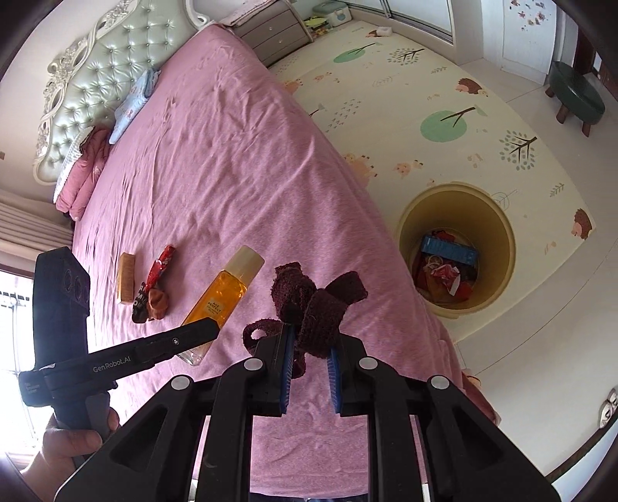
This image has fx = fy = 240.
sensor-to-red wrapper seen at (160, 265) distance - 14.3 inches
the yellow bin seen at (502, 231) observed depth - 15.4 inches
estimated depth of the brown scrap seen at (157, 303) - 13.7 inches
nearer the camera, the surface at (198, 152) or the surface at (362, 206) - The surface at (362, 206)
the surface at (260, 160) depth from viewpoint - 13.5 inches
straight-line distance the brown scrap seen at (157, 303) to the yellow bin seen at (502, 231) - 27.8 inches
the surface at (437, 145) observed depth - 28.0 inches
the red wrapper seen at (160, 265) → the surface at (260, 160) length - 9.9 inches
